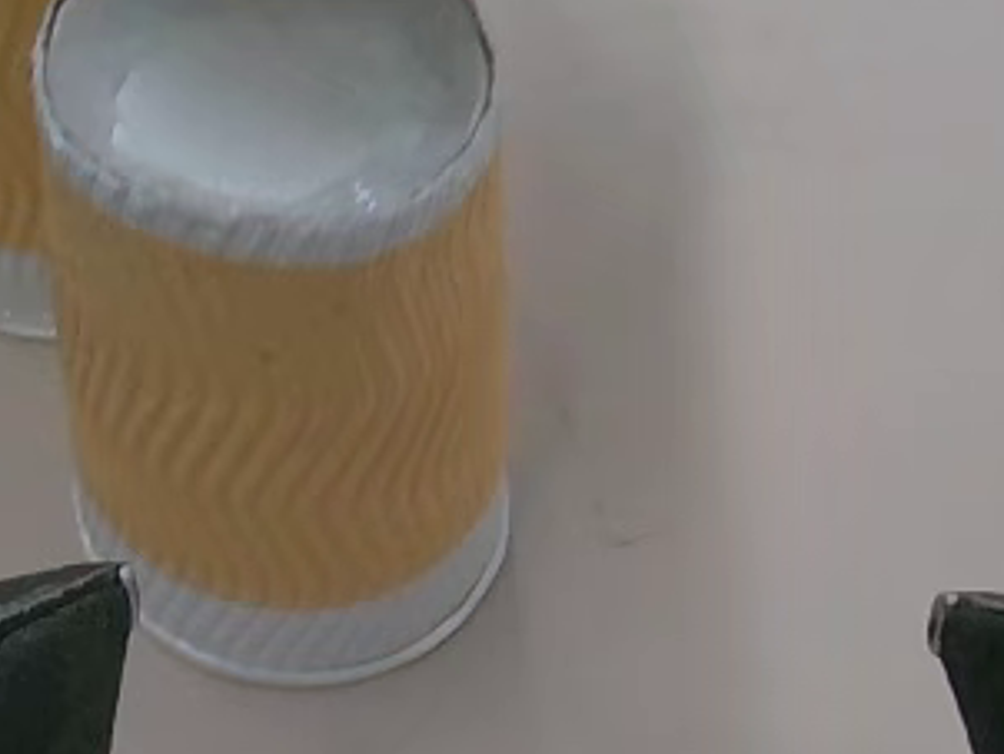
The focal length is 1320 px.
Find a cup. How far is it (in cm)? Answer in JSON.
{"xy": [274, 230], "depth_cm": 14.8}
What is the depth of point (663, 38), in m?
0.304
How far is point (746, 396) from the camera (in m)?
0.248
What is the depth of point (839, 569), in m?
0.229
